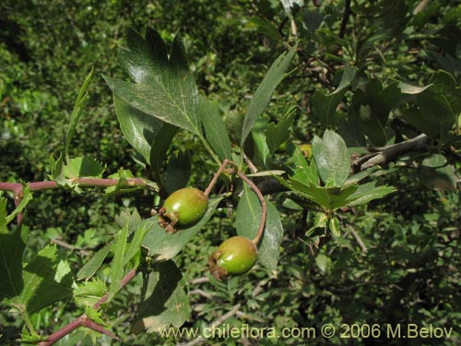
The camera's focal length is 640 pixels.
the green leaf underside seen at (x=159, y=80) depth value ... 0.178 m.
lens-to-unripe hawthorn berry seen at (x=233, y=257) distance ... 0.158 m.
depth of the green fruit seen at (x=183, y=208) ... 0.159 m.
true distance the green fruit seen at (x=183, y=208) to the green leaf underside seen at (x=159, y=80) ... 0.040 m.
camera-to-spot at pixel (x=173, y=221) distance ... 0.161 m.
